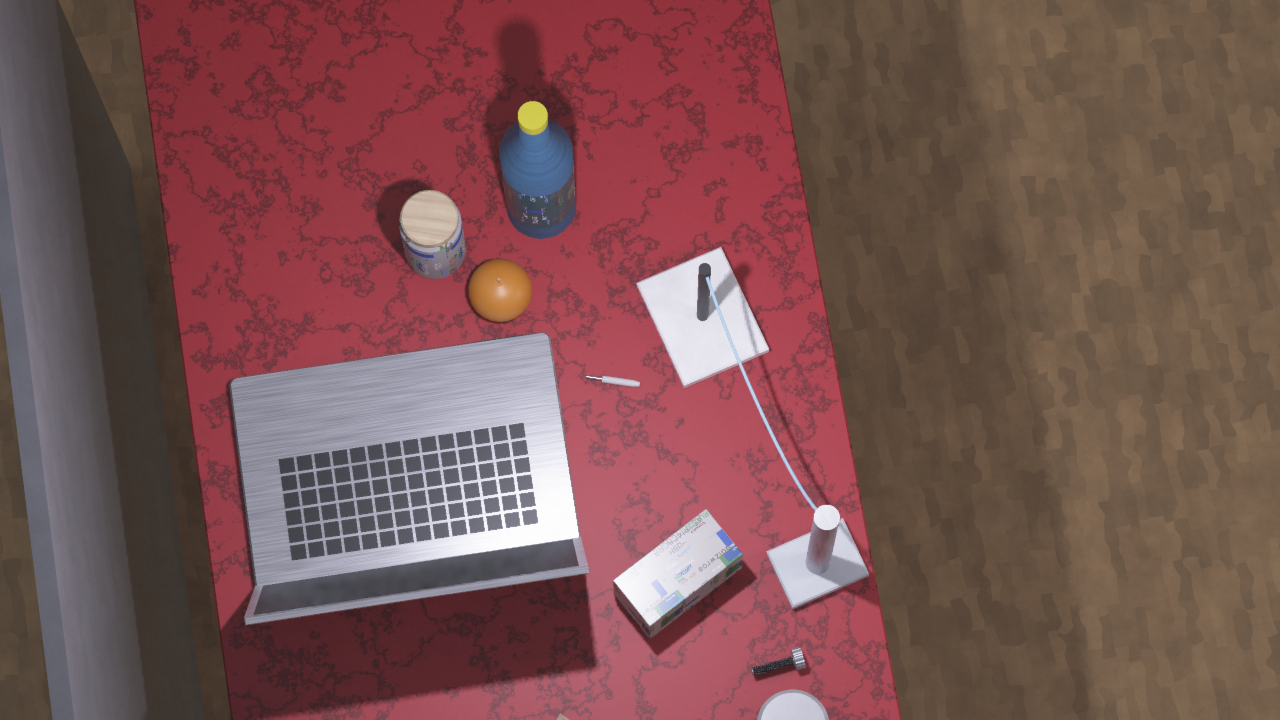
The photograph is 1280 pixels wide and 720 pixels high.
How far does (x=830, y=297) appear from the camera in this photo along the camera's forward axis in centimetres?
494.0

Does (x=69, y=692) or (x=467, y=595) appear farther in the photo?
(x=467, y=595)

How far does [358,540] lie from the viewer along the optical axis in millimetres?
3955

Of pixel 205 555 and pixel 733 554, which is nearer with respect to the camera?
pixel 733 554

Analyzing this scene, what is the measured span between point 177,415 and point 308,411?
0.943 meters

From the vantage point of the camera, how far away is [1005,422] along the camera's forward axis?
192.71 inches

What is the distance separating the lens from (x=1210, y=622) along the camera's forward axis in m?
4.824

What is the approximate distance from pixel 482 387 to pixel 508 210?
194 mm

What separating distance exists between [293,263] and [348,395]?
0.164m

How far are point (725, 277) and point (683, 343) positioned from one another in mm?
86

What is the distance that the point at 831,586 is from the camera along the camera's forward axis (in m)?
3.938

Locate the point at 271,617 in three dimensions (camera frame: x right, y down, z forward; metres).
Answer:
(-0.367, 0.257, 3.734)

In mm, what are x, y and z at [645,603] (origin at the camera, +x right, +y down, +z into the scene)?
(6, 252, 3878)

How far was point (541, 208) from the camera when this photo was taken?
394.9 centimetres

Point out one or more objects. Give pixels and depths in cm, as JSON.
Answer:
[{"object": "plug", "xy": [615, 380], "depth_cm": 400.5}, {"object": "laptop", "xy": [405, 477], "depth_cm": 397.3}]

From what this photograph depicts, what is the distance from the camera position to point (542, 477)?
3973mm

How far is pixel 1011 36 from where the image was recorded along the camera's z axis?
16.519 feet
